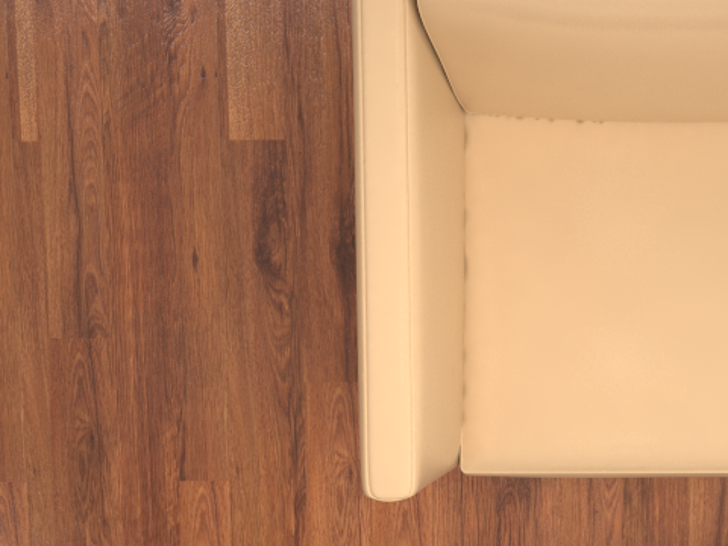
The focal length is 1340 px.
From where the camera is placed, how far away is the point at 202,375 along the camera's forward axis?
2663 millimetres

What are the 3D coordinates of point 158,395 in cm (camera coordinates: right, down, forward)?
(-40, 24, 267)

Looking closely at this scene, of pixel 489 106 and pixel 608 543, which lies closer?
pixel 489 106

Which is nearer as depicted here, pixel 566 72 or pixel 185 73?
pixel 566 72

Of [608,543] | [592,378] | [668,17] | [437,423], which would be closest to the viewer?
[668,17]

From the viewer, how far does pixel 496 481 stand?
2.59 meters

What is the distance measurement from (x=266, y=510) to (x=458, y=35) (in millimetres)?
1124

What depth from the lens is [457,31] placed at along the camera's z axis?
6.20 ft

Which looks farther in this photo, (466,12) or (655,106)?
(655,106)

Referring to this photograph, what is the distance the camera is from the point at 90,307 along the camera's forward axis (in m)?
2.69

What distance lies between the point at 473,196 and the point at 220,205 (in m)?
0.64

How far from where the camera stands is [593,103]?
209cm

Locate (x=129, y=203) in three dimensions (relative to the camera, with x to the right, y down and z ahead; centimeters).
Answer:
(-45, -13, 270)

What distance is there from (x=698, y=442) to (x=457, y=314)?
0.45 meters

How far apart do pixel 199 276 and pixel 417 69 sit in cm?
93

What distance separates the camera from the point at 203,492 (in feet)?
8.70

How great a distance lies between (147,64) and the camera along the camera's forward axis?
2.71m

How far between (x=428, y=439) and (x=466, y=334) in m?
0.37

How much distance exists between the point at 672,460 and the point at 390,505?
2.19 feet

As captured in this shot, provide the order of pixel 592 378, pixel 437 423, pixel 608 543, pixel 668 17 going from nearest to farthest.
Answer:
pixel 668 17, pixel 437 423, pixel 592 378, pixel 608 543

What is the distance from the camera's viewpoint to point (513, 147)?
2228 millimetres

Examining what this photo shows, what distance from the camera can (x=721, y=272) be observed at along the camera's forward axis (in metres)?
2.16

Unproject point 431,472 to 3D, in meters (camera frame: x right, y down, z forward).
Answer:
(0.10, 0.29, 1.93)
